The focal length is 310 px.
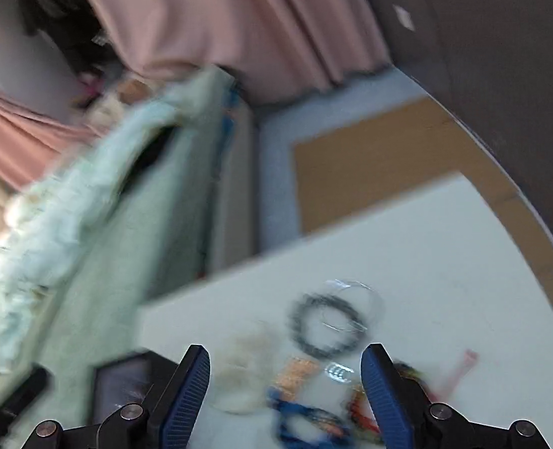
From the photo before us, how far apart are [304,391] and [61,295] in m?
0.65

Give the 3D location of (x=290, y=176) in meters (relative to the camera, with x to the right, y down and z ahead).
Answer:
(0.052, -0.189, 1.212)

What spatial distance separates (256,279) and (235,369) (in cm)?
9.9

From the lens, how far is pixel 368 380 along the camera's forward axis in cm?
9.7

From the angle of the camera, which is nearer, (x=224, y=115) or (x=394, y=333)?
(x=394, y=333)

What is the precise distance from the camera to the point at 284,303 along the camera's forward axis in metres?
0.29

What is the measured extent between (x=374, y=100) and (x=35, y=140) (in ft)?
6.66

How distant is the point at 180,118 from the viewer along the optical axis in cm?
82.9

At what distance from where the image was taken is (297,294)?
0.29m

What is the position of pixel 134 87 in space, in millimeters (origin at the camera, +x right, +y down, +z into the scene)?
(-795, -806, 1508)

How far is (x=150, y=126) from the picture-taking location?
760 mm

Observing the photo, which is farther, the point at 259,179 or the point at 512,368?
the point at 259,179

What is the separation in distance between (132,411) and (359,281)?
227 mm

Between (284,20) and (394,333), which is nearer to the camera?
(394,333)

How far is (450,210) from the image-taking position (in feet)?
0.85

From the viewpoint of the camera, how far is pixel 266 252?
39.46 inches

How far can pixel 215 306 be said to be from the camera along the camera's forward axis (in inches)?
12.98

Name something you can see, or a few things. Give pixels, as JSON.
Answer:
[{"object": "blue cord", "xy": [319, 443]}, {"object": "grey bracelet", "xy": [324, 326]}]
